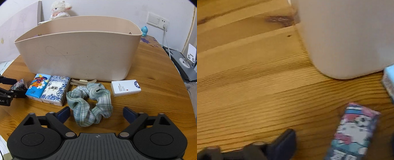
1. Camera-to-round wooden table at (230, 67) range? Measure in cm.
Depth: 23.8 centimetres.
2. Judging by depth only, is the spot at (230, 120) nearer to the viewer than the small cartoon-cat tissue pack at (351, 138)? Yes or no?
no
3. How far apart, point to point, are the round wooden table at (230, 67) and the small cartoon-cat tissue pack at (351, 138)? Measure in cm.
About 16.0 centimetres, straight-line.
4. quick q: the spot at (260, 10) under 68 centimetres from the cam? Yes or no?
yes
